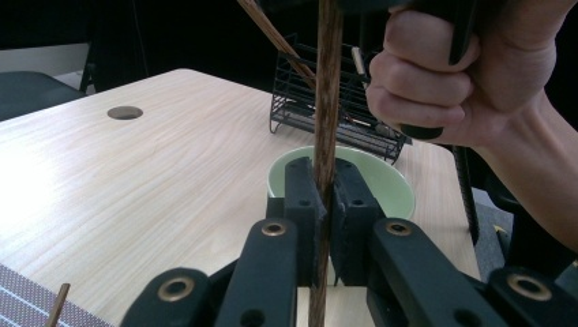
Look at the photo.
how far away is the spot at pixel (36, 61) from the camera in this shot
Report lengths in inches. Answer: 49.5 in.
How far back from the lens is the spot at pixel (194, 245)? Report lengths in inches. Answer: 10.8 in.
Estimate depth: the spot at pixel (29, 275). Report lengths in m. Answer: 0.225 m.
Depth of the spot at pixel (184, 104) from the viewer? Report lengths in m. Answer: 0.520 m.
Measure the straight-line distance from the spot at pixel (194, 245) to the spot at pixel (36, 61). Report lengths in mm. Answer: 1492 mm.
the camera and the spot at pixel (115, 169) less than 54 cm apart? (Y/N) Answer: Y.
